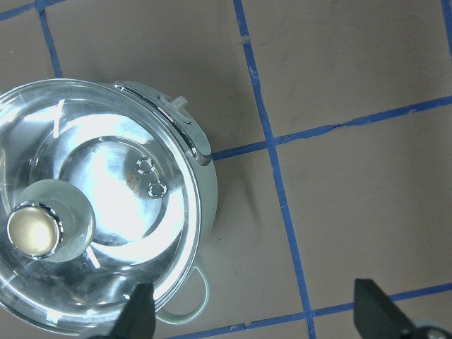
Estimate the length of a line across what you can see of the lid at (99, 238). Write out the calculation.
True size ≈ 23.1 cm
Opposite edges: (99, 85), (99, 323)
Apparent size = 323 − 85 = 238 px
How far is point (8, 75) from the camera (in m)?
0.426
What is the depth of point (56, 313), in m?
0.325
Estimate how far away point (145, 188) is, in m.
0.389
